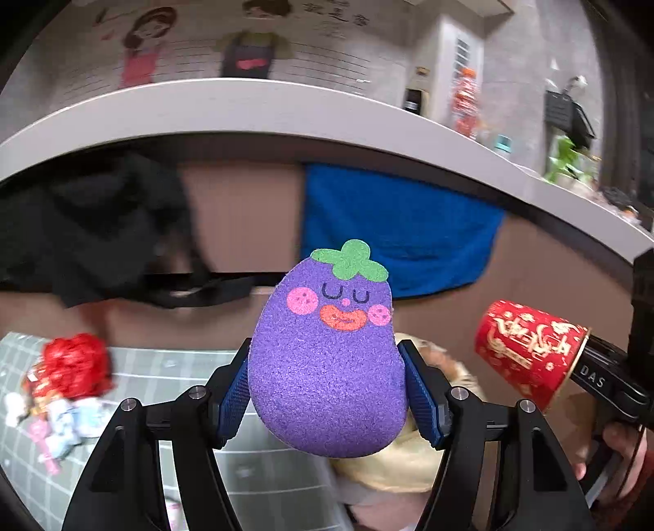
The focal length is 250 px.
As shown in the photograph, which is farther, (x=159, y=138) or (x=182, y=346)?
(x=182, y=346)

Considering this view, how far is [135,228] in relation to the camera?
203 millimetres

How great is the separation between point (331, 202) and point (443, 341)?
41.0 centimetres

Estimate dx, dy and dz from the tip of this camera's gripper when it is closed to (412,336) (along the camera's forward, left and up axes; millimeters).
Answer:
(314, -159, -78)

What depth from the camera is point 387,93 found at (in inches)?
27.70

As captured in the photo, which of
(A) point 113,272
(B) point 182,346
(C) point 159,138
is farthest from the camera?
(B) point 182,346

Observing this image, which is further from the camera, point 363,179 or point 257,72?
point 257,72

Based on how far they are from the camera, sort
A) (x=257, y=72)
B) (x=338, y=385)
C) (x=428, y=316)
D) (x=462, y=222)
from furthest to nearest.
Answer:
(x=257, y=72) → (x=428, y=316) → (x=462, y=222) → (x=338, y=385)

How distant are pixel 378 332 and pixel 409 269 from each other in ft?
0.85

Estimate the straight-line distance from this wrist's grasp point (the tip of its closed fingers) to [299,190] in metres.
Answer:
0.18

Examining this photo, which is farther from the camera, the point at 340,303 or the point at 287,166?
the point at 287,166

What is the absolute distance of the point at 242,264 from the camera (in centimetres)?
28.1

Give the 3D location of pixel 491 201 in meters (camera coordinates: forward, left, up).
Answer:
(0.338, -0.270, 0.122)

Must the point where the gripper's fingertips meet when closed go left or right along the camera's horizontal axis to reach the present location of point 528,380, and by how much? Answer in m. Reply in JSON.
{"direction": "right", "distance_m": 0.128}

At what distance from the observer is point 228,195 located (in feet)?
0.78

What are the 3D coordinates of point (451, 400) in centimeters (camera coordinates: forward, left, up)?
(7.0, -4.2, -4.2)

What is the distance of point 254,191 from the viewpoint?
0.24 metres

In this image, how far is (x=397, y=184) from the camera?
278 millimetres

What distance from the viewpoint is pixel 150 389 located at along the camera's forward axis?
0.778 feet

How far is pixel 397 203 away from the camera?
0.29 m

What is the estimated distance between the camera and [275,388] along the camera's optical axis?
89 mm

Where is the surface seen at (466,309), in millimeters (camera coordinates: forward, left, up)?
(467, -291, -71)

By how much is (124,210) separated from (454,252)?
0.45 meters

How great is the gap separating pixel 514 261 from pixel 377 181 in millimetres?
337

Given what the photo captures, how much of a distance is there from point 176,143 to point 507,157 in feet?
2.40

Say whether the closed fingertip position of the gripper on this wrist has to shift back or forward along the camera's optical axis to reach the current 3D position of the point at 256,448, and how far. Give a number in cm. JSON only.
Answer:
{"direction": "forward", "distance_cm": 8.6}

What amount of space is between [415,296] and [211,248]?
30.5 centimetres
